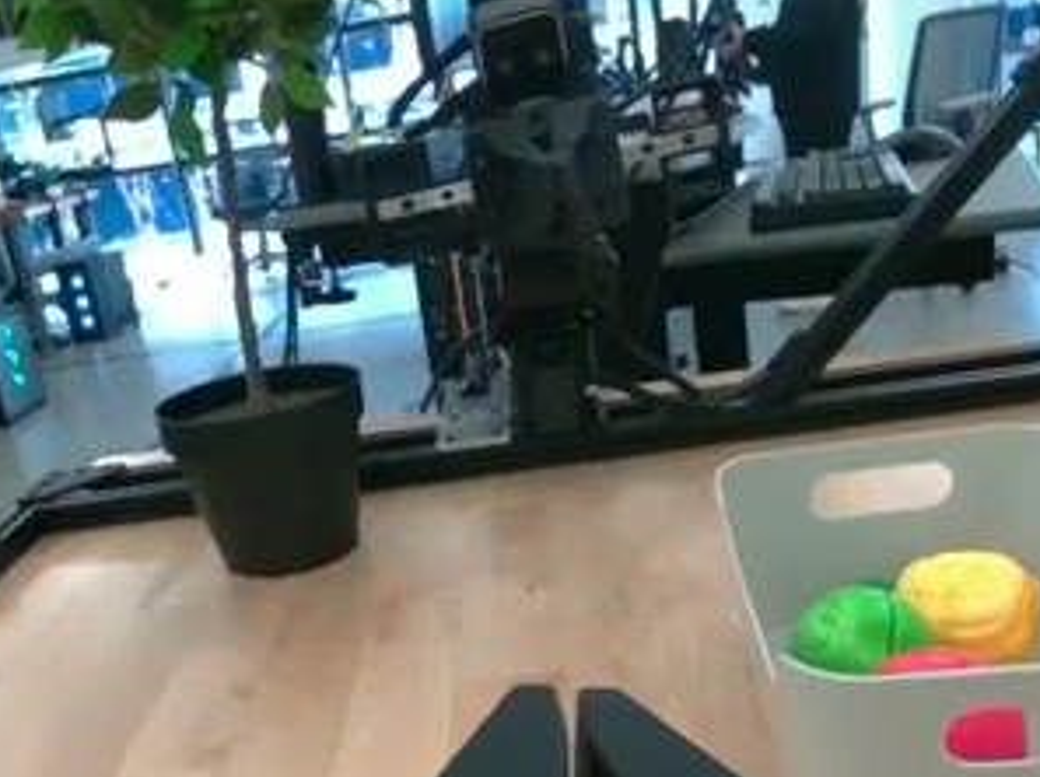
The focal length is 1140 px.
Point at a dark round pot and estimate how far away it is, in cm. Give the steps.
Location: (271, 463)
Edges: (192, 489), (360, 455)
Apparent size = √((360 - 192)² + (489 - 455)²) = 171 px
Actual size ≈ 9.5 cm
Depth = focal length · actual size / apparent size = 1140 · 9.5 / 171 = 63.3 cm
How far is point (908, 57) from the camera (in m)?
4.003
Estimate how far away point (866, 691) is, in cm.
29.4
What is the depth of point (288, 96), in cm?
60.4
